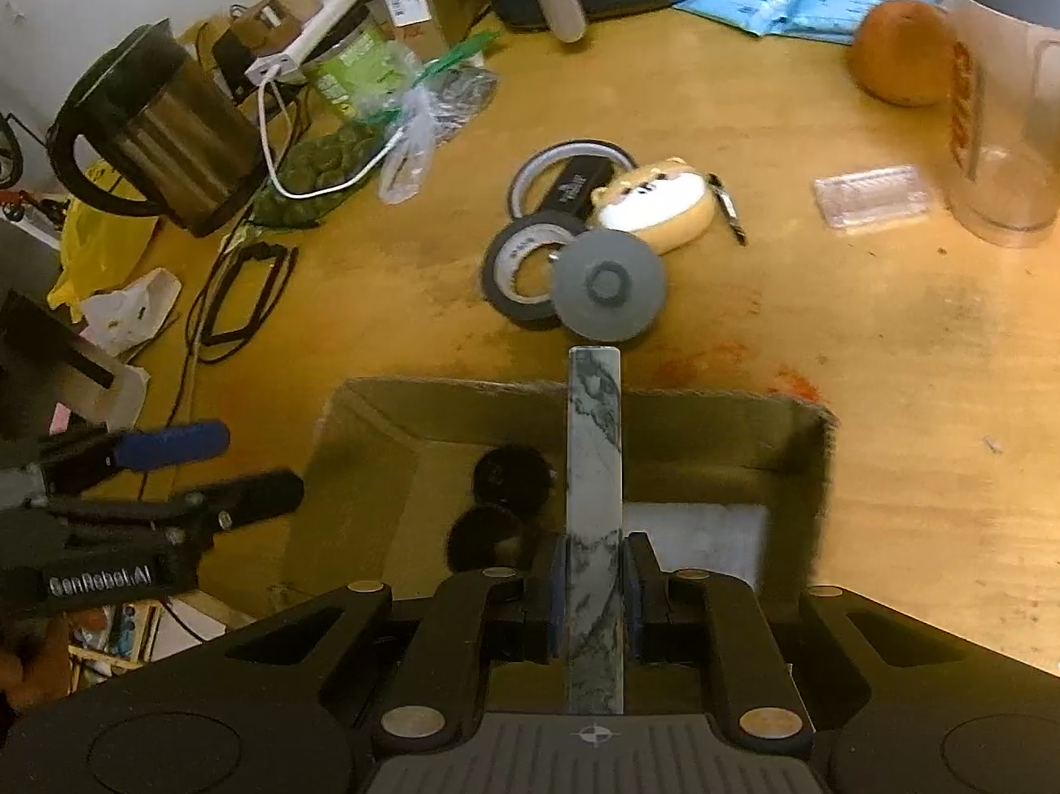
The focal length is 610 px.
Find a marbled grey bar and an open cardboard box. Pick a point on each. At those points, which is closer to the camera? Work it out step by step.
Marbled grey bar: pixel (596, 456), depth ≈ 12.7 cm
Open cardboard box: pixel (798, 464), depth ≈ 24.9 cm
Comparison: 12.7 < 24.9
Closer: marbled grey bar
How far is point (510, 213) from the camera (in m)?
0.392
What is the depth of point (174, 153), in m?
0.539
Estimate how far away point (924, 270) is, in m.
0.294
